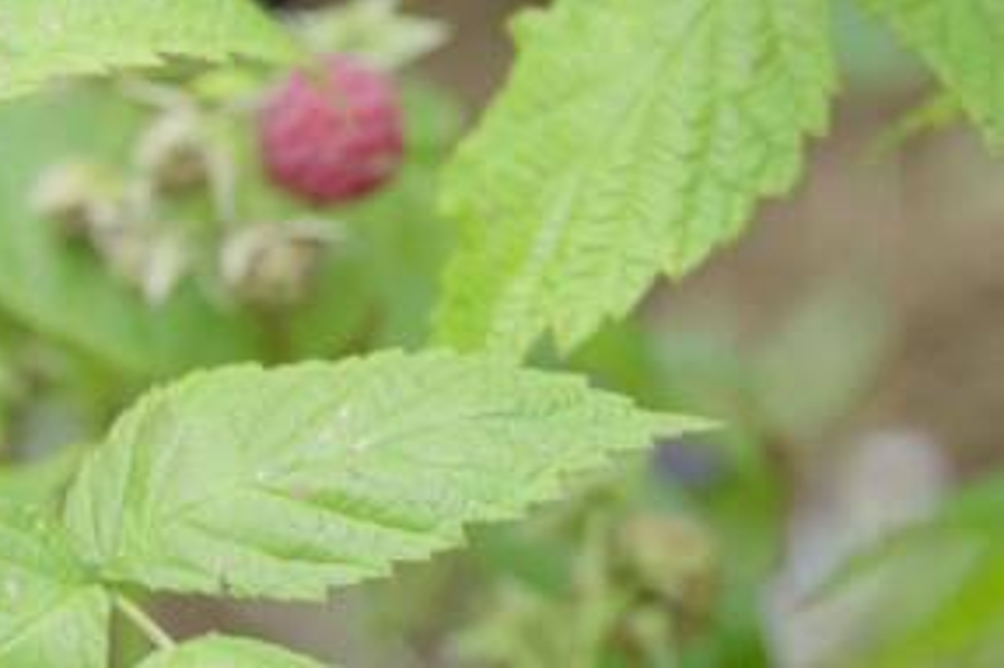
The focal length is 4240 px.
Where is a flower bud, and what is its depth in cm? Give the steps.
Position in the image: (274, 264)
Edges: (225, 285), (337, 232)
Size in the image = √((337 - 225)² + (285 - 232)²) = 124 px
Physical size ≈ 1.6 cm
Distance = focal length × physical size / size in the image = 4240 × 1.6 / 124 = 54.7 cm
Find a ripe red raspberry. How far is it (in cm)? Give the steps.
Position in the image: (330, 131)
Edges: (271, 180), (393, 85)
Size in the image = √((393 - 271)² + (180 - 85)²) = 155 px
Physical size ≈ 1.9 cm
Distance = focal length × physical size / size in the image = 4240 × 1.9 / 155 = 52.0 cm
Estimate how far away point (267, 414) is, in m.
0.401
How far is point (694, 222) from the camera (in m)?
0.430
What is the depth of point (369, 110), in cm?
52.7
